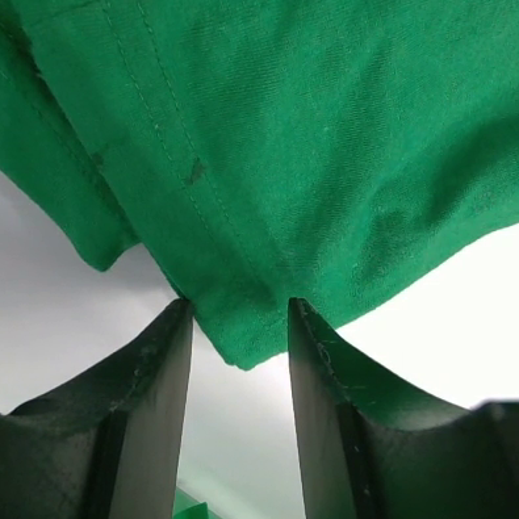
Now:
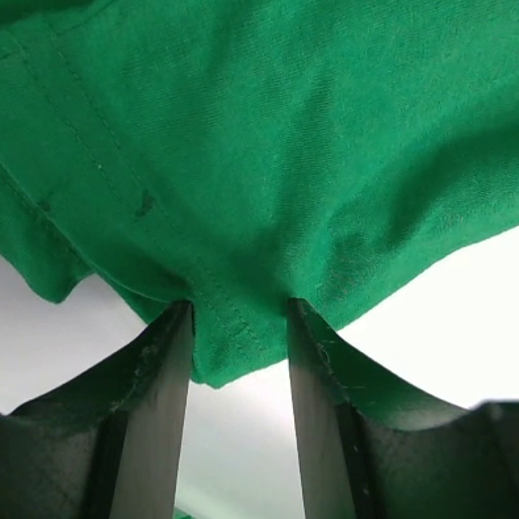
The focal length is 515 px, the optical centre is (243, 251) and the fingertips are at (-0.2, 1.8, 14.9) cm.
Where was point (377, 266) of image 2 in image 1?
[415, 245]
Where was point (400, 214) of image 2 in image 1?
[439, 193]
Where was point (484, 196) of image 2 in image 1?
out of view
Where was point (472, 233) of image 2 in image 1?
[506, 215]
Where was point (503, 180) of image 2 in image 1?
out of view
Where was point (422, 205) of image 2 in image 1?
[462, 184]
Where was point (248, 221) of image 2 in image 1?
[293, 195]
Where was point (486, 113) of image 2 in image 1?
out of view
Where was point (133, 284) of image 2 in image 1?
[174, 258]
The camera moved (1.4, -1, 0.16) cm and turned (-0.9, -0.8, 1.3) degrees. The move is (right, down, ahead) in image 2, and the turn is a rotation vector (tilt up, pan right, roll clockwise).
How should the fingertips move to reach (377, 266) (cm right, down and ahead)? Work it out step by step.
Match in image 1: (415, 245)
Lens distortion: small
With the camera's turn undone = (415, 245) rotated by (0.9, 0.8, -1.3) degrees = (423, 233)
Shift in x = 423 - 377 = 46 px
Pixels from centre = 423 - 243 = 180 px
Depth = (focal length * move right - pixels from centre * move ahead) / shift = (515 * 1.4 - 180 * 0.16) / 46 = (721 - 28.8) / 46 = 692.2 / 46 = 15.0 cm
Right of the camera = (x - centre x) * depth / focal length = (377 - 243) * 15.0 / 515 = 3.9 cm
Down from the camera = (y - centre y) * depth / focal length = (266 - 251) * 15.0 / 515 = 0.4 cm
Offset = (right, down, depth) - fingertips = (3.9, 0.4, 15.0) - (-0.2, 1.8, 14.9) = (4.1, -1.4, 0.1) cm
Between the fingers? maybe
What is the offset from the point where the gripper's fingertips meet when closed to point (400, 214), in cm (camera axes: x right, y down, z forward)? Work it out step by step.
Match in image 1: (439, 193)
Lens distortion: small
With the camera's turn undone = (439, 193) rotated by (0.9, 0.8, -1.3) degrees = (446, 180)
Shift in x = 446 - 400 = 46 px
Pixels from centre = 446 - 243 = 203 px
Depth = (focal length * move right - pixels from centre * move ahead) / shift = (515 * 1.4 - 203 * 0.16) / 46 = (721 - 32.48) / 46 = 688.52 / 46 = 15.0 cm
Right of the camera = (x - centre x) * depth / focal length = (400 - 243) * 15.0 / 515 = 4.6 cm
Down from the camera = (y - centre y) * depth / focal length = (214 - 251) * 15.0 / 515 = -1.1 cm
Offset = (right, down, depth) - fingertips = (4.6, -1.1, 15.0) - (-0.2, 1.8, 14.9) = (4.8, -2.9, 0.1) cm
Between the fingers? no
